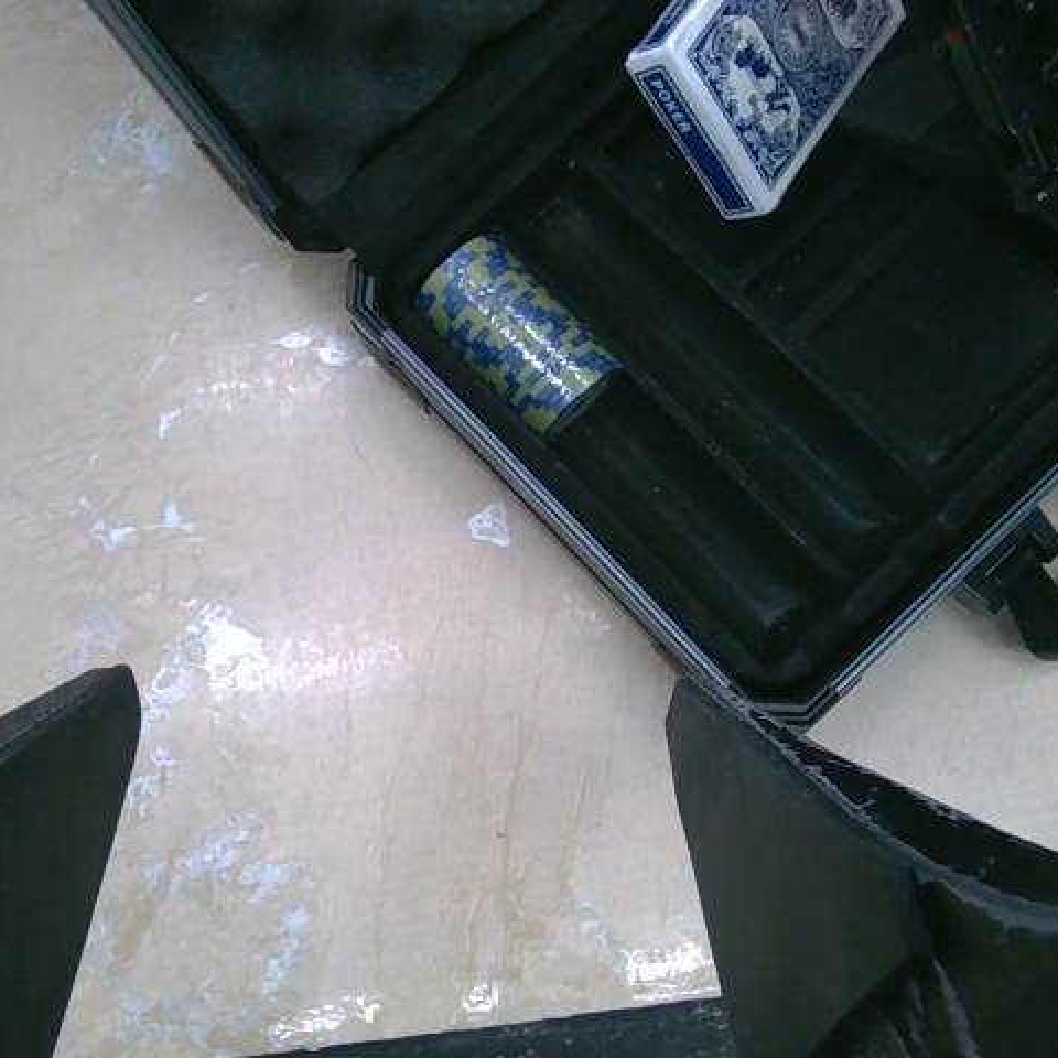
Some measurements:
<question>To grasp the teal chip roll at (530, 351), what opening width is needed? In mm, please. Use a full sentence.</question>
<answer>In reality, the teal chip roll at (530, 351) is 37 mm wide.</answer>
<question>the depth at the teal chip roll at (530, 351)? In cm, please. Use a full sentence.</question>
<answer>The range from the camera to the teal chip roll at (530, 351) is 32.1 cm.</answer>
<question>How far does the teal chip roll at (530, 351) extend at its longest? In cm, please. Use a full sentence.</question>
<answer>Physically, the teal chip roll at (530, 351) is about 7.0 cm in length.</answer>
